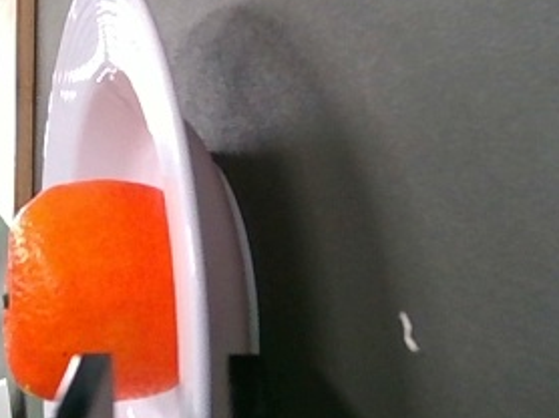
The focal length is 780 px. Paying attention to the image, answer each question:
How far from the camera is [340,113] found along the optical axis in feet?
0.556

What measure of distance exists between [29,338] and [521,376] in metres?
0.126

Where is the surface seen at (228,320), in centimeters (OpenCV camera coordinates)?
(-1.2, 2.4, 17.3)

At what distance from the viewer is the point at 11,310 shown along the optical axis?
207 millimetres

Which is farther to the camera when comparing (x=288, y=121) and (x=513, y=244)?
(x=288, y=121)

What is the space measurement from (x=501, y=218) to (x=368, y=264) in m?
0.040

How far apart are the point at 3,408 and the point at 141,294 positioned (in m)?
0.600

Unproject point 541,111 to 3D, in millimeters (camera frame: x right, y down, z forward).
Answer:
(38, -14, 117)

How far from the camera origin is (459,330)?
0.136 meters

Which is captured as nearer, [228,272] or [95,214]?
[228,272]

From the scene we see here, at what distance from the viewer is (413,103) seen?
146 mm

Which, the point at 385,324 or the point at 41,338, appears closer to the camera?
the point at 385,324

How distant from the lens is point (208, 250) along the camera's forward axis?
0.174 metres

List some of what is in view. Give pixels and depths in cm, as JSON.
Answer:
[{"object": "orange", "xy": [93, 286], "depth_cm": 19.3}]

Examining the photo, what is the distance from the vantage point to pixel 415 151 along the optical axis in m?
0.146

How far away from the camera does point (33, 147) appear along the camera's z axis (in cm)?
63.7

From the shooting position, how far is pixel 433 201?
0.141 m

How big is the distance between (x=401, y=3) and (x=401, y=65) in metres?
0.012
